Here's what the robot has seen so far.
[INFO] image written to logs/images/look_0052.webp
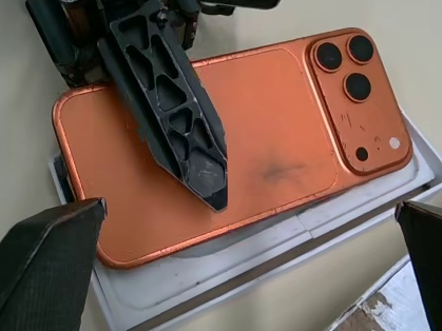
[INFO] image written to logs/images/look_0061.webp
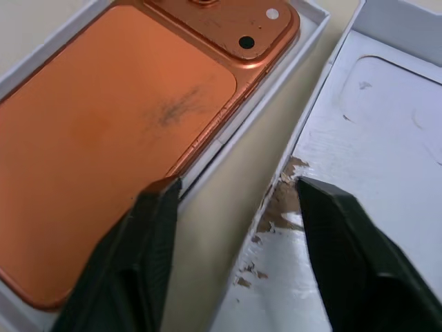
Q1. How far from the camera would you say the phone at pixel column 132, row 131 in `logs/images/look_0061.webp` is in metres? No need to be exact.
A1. Approximately 0.11 m.

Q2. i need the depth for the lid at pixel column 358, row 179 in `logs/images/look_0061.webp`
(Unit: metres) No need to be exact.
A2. Approximately 0.13 m.

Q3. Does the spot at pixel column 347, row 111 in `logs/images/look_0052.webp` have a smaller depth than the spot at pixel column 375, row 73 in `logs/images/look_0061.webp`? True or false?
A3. False.

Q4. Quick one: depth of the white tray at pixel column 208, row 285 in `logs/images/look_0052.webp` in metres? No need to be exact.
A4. Approximately 0.19 m.

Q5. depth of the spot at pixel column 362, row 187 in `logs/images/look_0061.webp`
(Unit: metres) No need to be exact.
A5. Approximately 0.12 m.

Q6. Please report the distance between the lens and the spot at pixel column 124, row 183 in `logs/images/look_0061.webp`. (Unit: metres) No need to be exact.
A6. Approximately 0.10 m.

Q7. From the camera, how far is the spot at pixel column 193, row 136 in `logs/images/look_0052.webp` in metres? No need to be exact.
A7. Approximately 0.16 m.

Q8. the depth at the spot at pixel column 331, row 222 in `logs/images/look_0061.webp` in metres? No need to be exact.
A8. Approximately 0.07 m.

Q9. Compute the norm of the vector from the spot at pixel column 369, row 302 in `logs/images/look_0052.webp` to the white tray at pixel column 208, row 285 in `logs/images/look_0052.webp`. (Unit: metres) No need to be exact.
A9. Approximately 0.08 m.

